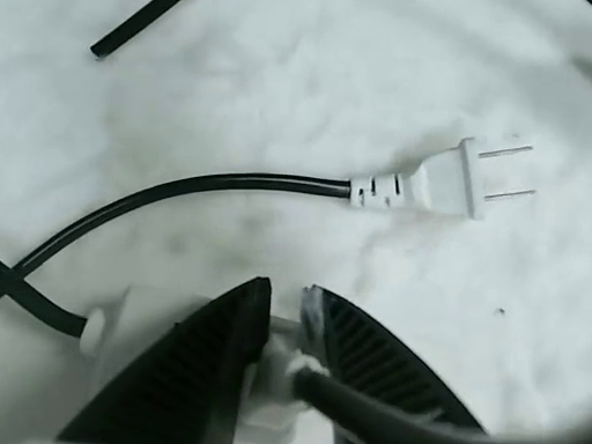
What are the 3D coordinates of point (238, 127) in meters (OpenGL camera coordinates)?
(-0.018, 0.030, -0.168)

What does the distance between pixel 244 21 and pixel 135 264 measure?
9.1 cm

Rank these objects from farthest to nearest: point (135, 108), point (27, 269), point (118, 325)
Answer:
point (135, 108) → point (27, 269) → point (118, 325)

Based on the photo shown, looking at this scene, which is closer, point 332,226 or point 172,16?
point 332,226

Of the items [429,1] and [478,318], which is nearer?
[478,318]

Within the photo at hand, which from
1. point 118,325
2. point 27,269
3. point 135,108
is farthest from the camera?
point 135,108

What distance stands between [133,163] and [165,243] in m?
0.028

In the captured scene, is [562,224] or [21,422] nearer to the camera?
[21,422]

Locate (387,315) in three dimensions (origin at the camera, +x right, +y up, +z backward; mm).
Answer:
(26, -27, -151)

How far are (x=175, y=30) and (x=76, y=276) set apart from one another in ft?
0.290

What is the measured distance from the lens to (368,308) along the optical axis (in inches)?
5.97

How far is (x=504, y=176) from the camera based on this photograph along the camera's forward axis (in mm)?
167

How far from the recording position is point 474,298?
15.4cm

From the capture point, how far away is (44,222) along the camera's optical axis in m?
0.153

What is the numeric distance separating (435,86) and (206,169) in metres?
0.081

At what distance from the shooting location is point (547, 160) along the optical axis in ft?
0.558

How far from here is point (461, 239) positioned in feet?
0.524

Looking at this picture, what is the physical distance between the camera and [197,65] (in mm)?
175

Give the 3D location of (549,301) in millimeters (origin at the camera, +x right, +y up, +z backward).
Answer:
(75, -23, -156)

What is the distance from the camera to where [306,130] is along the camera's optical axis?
0.553ft

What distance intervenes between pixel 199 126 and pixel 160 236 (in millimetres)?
38

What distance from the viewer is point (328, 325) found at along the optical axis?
0.117 meters

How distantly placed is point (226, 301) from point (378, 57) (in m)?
0.103
